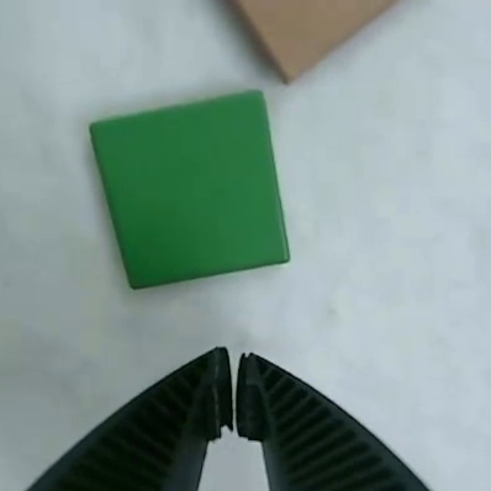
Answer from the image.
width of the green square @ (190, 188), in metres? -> 0.035 m
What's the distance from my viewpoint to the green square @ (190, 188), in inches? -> 4.5 in
